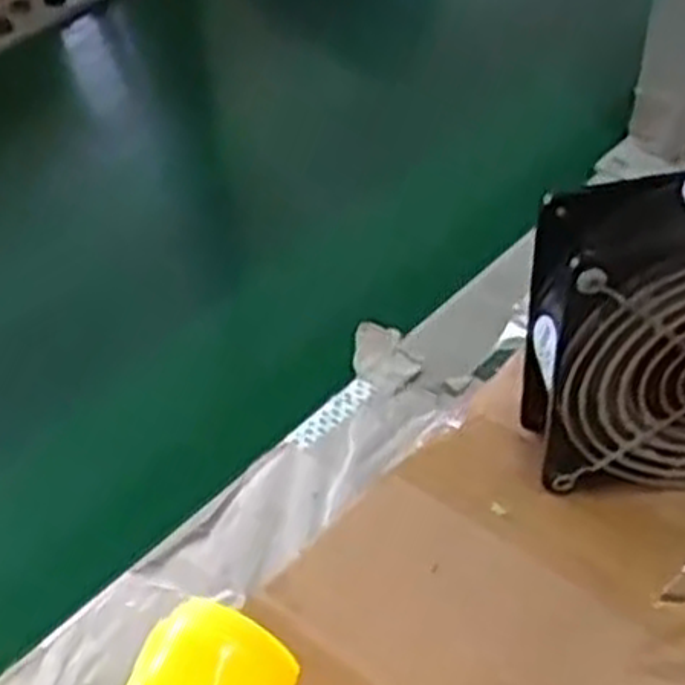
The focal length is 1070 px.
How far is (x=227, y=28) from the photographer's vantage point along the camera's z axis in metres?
1.337

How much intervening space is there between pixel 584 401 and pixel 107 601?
7.94 inches

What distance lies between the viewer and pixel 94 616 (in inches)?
16.30

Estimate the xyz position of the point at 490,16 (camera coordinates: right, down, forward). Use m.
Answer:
(0.152, -0.336, 1.192)

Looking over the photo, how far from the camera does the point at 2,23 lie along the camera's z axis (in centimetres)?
79.1

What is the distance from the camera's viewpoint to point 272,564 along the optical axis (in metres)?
0.423

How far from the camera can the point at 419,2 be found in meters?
1.200

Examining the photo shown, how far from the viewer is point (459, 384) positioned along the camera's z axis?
489mm

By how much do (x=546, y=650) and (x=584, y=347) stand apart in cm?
11.1

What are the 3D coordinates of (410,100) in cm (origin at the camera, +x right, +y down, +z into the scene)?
(8.2, -29.4, 139.0)

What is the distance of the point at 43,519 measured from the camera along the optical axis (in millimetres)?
1043

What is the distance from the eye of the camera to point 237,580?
419 mm

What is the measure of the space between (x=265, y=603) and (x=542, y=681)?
10.8 cm

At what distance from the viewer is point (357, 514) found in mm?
438

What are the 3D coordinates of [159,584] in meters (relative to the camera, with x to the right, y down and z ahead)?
(-0.074, 0.098, 0.420)
